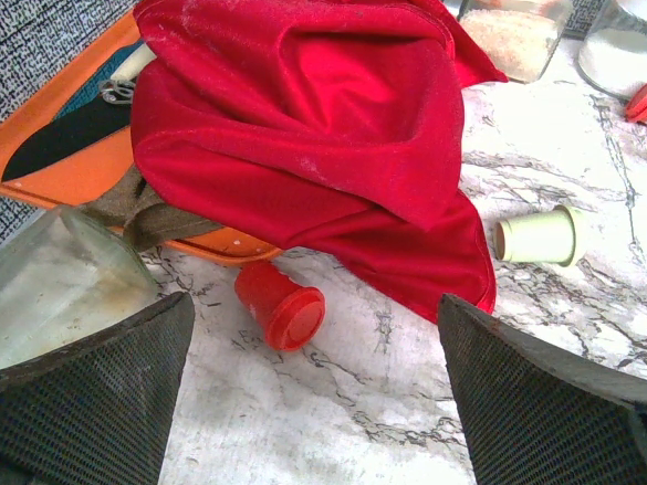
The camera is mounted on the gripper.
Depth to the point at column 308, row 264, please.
0.252 m.
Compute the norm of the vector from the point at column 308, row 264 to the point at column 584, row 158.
0.221 m.
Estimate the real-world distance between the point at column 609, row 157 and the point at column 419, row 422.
0.248 m.
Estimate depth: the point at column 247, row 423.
0.200 m.
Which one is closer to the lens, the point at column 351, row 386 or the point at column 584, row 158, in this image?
The point at column 351, row 386.
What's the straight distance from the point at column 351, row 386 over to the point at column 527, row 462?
0.136 m.
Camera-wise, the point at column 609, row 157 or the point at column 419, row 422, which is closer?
The point at column 419, row 422.
